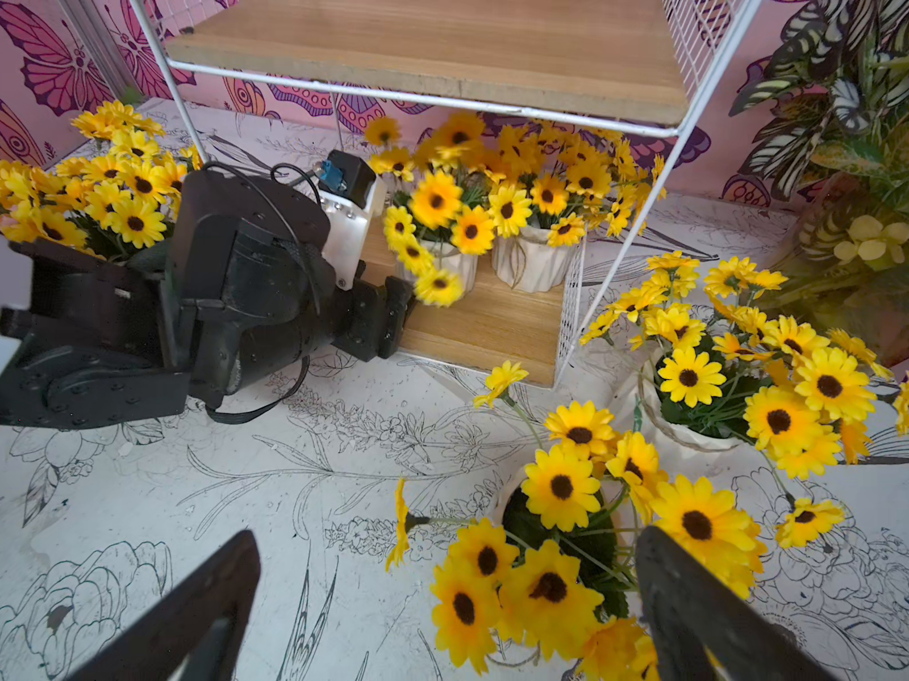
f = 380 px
Taken left-right from the claw, the sunflower pot at (530, 265) is located 3.4 inches right.
The axial distance from the jaws to the sunflower pot at (530, 265) is 13.1 inches.
